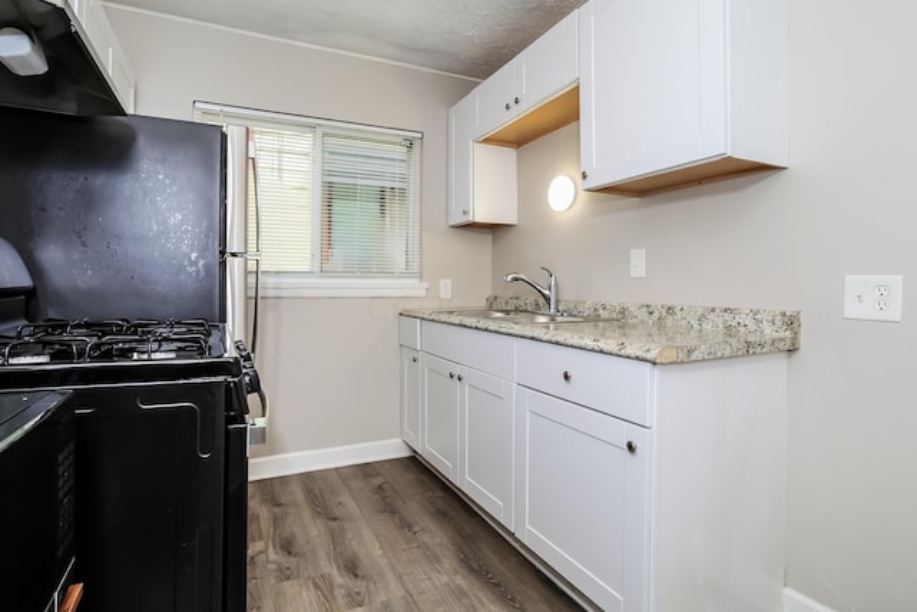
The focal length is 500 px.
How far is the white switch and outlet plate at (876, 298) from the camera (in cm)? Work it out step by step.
Edge pixels: (843, 298), (902, 298)
Real size ≈ 15.7 cm
Size in pixels = 902 - 843 = 59 px
Depth = focal length · real size / size in pixels = 500 · 15.7 / 59 = 133.1 cm
